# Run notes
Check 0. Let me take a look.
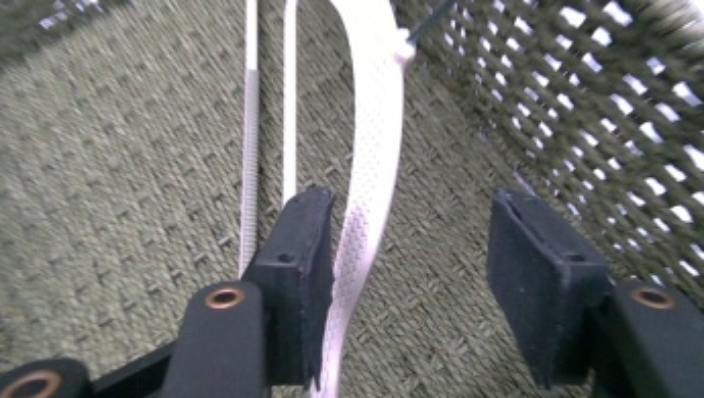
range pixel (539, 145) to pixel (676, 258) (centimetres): 6.4
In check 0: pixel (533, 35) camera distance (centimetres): 14.5
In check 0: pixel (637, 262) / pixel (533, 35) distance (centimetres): 9.7
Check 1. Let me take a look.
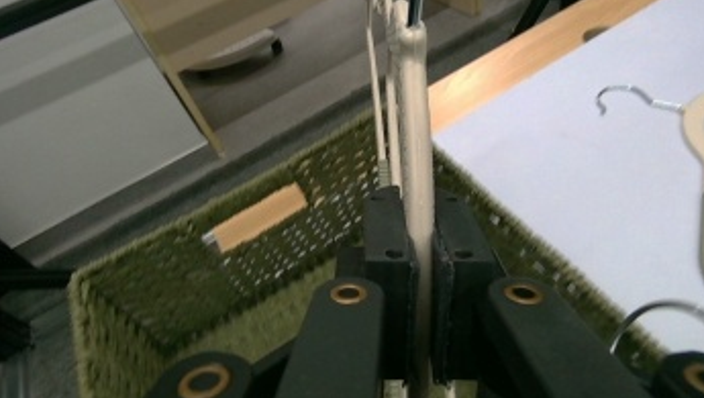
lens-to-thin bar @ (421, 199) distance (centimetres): 8.9
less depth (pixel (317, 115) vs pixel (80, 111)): pixel (80, 111)
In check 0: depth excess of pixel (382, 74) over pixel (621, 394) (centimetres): 3.2
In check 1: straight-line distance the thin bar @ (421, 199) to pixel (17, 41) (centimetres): 136.9
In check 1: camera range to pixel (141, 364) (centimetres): 32.4
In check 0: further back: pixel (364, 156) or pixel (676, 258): pixel (676, 258)
